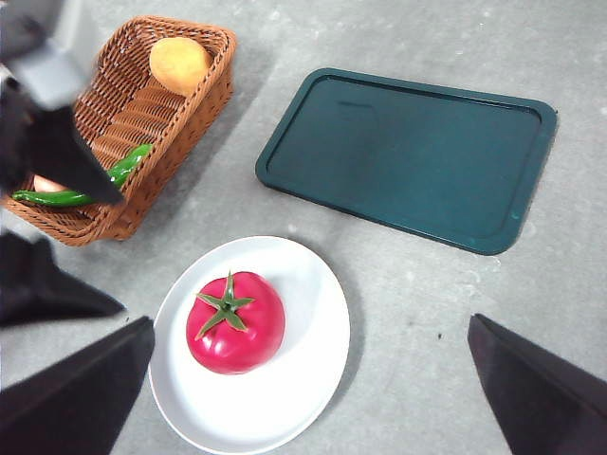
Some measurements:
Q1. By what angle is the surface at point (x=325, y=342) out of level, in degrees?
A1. 10 deg

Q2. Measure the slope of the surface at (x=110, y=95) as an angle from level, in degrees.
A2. 74 deg

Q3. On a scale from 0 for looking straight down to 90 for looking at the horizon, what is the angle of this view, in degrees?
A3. 31 deg

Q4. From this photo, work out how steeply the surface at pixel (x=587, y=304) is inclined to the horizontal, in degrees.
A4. 0 deg

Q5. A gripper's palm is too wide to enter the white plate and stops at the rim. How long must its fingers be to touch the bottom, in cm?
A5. 1.4 centimeters

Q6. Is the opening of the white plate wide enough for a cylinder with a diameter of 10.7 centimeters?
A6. yes

